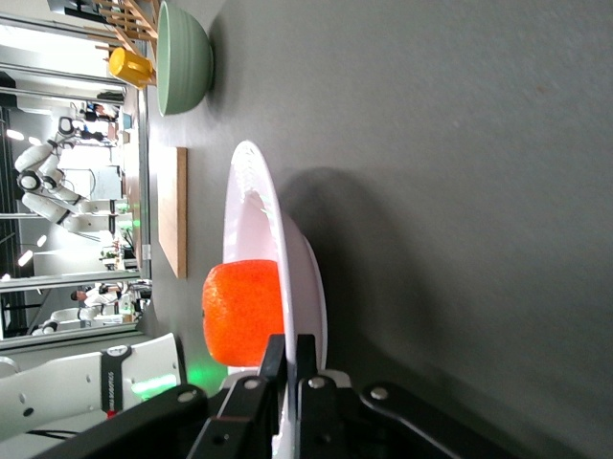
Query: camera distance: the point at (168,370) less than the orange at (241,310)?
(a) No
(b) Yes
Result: a
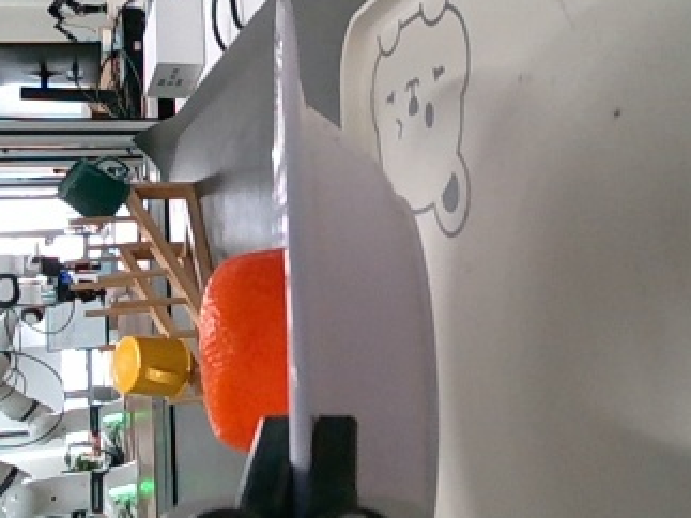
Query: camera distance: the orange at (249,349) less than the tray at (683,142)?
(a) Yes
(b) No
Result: b
